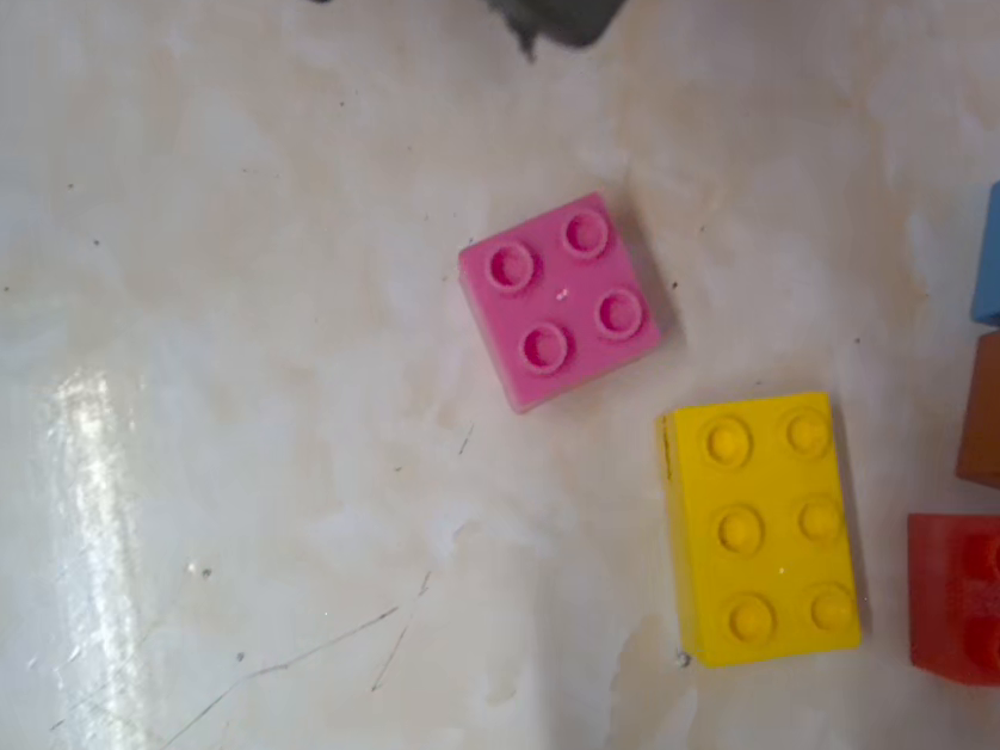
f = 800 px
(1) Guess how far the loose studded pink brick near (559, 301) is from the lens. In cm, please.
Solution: roughly 16.0 centimeters
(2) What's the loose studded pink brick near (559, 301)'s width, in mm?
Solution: roughly 34 millimeters
